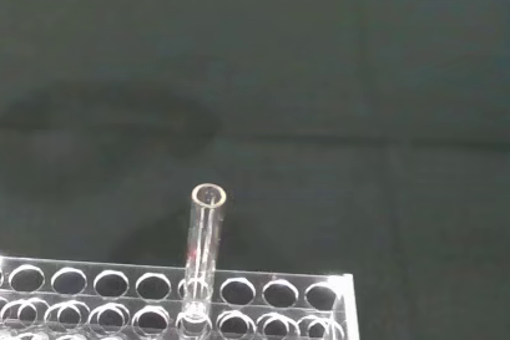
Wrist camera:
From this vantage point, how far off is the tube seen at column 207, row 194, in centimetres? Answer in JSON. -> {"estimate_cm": 38}
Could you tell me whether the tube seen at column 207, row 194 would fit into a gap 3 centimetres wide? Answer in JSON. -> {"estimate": true}
